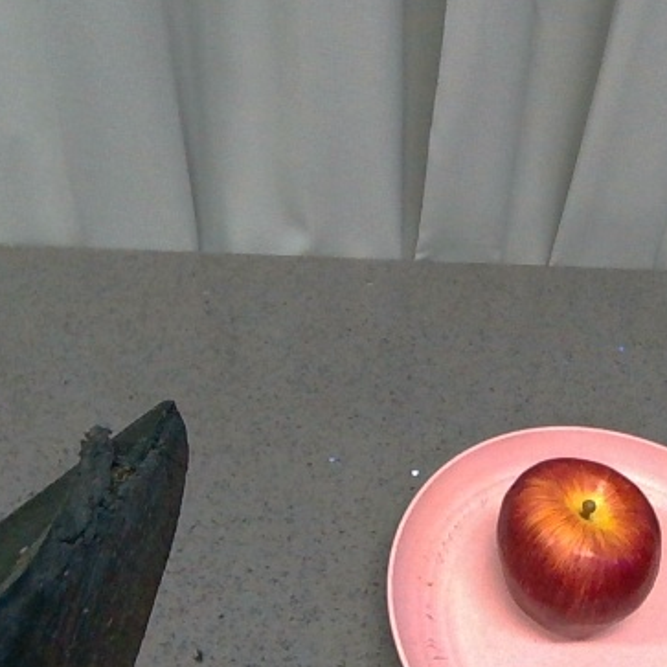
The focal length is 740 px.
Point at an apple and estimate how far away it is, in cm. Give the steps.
Position in the image: (576, 522)
Edge pixels: (536, 466), (619, 620)
Apparent size = √((619 − 536)² + (620 − 466)²) = 175 px
Actual size ≈ 8.0 cm
Depth = focal length × actual size ÷ apparent size = 740 × 8.0 ÷ 175 = 33.8 cm
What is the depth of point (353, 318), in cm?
60.4
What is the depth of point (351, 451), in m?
0.479
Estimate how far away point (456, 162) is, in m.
0.626
